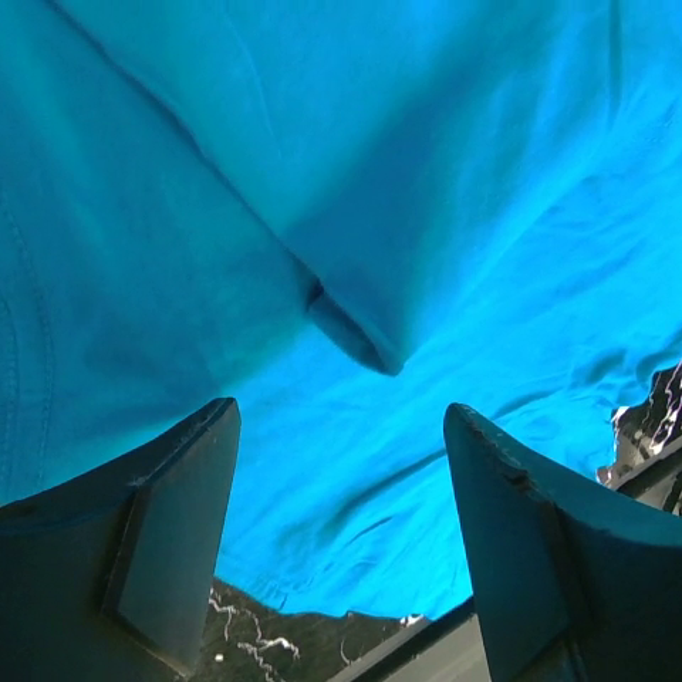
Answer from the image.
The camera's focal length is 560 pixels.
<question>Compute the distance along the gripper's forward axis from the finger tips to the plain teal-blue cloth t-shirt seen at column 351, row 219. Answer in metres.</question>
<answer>Around 0.04 metres</answer>
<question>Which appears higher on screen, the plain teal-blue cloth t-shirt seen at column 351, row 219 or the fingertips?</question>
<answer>The plain teal-blue cloth t-shirt seen at column 351, row 219</answer>
